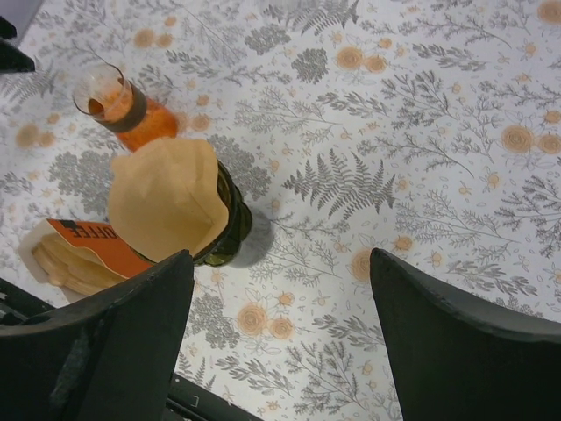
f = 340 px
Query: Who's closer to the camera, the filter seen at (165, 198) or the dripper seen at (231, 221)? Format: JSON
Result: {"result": "dripper"}
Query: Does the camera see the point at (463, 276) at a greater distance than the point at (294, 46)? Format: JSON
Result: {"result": false}
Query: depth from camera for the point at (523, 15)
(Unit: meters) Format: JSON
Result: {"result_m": 0.493}
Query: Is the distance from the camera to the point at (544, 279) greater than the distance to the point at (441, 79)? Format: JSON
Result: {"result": false}
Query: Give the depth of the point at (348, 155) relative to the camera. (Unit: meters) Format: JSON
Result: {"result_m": 0.493}
